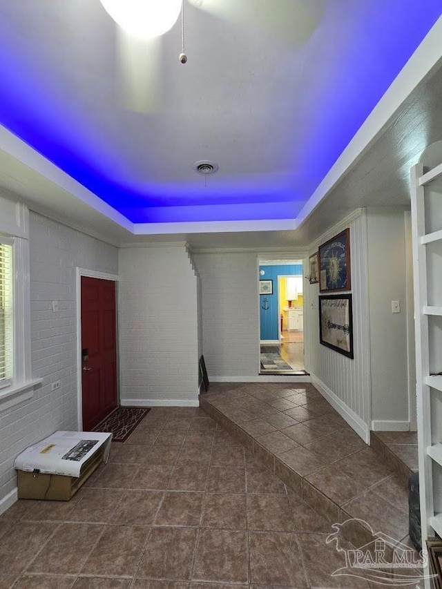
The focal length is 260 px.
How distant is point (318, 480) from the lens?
1.97m

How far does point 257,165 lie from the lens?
2.38 m

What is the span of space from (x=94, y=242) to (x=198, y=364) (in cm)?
219

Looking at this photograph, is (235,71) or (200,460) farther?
(200,460)

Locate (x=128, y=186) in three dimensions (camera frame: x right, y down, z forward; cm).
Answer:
(-101, -118, 281)

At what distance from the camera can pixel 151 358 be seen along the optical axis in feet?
12.5

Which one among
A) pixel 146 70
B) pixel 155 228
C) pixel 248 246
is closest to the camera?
pixel 146 70

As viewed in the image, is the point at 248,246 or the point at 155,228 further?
the point at 248,246

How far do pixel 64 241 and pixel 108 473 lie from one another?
7.50ft

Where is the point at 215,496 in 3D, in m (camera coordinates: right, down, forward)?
(-0.05, 1.59, 2.02)

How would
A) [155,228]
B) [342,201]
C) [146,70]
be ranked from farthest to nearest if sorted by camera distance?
[155,228], [342,201], [146,70]

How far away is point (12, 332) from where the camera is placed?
6.83ft

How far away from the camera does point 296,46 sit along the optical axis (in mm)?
1235

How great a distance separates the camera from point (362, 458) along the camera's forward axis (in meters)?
2.23

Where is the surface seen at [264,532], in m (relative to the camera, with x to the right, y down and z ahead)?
(0.29, 1.58, 1.70)

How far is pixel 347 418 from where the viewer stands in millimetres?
2855

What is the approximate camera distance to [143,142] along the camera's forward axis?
2004 mm

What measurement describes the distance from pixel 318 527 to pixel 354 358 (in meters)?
1.51

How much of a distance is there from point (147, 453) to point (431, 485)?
2.34m

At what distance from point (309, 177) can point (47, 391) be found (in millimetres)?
3298

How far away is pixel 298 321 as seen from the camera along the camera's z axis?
9.15 meters

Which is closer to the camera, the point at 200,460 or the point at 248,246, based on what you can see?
the point at 200,460

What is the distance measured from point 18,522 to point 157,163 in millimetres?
2983
